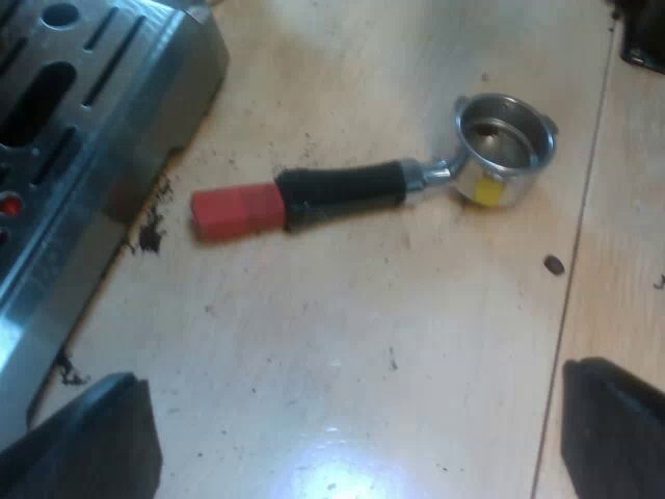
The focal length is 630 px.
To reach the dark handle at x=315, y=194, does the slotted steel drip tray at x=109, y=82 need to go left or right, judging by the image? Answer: right
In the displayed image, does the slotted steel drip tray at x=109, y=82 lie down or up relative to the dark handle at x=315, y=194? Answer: up
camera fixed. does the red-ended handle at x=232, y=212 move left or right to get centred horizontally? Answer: right
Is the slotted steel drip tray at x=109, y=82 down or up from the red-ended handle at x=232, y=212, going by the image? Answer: up
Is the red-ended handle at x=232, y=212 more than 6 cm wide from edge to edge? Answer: no
